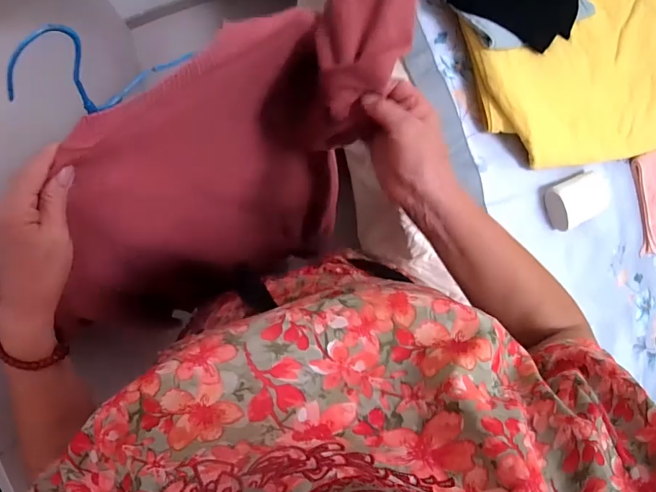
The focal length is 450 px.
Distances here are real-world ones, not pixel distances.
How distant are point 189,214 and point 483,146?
459mm

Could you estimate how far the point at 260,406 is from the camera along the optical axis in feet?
0.741

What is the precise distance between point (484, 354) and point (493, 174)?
0.508 metres

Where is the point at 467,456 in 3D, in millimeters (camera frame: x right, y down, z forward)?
(68, 94, 182)

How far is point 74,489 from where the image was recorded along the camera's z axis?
0.175 m

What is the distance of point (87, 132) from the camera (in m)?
0.263

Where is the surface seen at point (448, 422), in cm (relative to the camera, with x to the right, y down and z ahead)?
(6.0, 8.2, 19.5)

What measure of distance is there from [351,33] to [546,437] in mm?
343

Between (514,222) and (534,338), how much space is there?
36.1 centimetres

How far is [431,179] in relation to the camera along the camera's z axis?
1.123ft

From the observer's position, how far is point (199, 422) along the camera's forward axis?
21.8 cm

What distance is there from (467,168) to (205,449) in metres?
0.580

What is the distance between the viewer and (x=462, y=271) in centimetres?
36.6

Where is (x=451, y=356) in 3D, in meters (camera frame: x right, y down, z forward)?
(0.064, 0.055, 0.216)

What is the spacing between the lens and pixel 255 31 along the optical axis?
34.2 cm

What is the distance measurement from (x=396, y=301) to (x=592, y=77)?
67.5cm

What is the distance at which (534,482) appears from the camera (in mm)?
154

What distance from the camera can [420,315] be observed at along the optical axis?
9.27 inches
